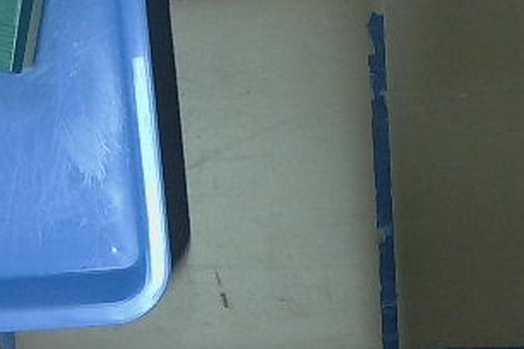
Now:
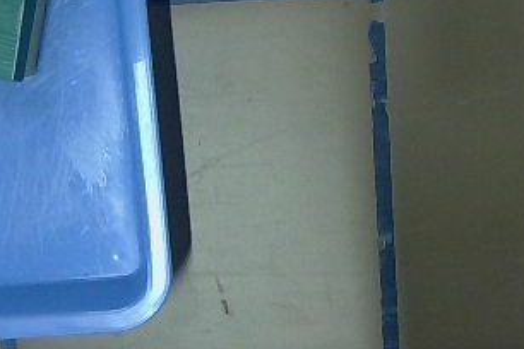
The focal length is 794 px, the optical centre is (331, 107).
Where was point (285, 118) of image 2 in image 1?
[284, 111]
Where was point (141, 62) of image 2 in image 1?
[139, 55]
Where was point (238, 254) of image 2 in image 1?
[237, 246]
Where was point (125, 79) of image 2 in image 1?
[124, 71]
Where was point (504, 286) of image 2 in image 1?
[503, 279]
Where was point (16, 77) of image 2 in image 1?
[14, 69]
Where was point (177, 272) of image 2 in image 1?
[176, 265]
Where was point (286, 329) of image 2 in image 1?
[285, 322]
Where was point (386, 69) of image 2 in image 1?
[385, 61]
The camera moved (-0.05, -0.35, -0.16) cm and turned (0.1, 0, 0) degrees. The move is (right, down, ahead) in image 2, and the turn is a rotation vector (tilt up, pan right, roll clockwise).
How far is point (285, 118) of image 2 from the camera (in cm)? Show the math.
In image 1: (284, 111)
Lens distortion: small
With the camera's turn undone = (284, 111) rotated by (-0.1, 0, 0) degrees = (284, 112)
Shift in y = 112 - 118 = -6 px, too small to triangulate
Depth ~ 48.1 cm
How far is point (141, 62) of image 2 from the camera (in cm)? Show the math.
In image 1: (139, 55)
Lens distortion: small
With the camera's turn undone = (139, 55) rotated by (-0.1, 0, 0) degrees = (139, 56)
Shift in y = 56 - 62 = -6 px, too small to triangulate
Depth ~ 44.7 cm
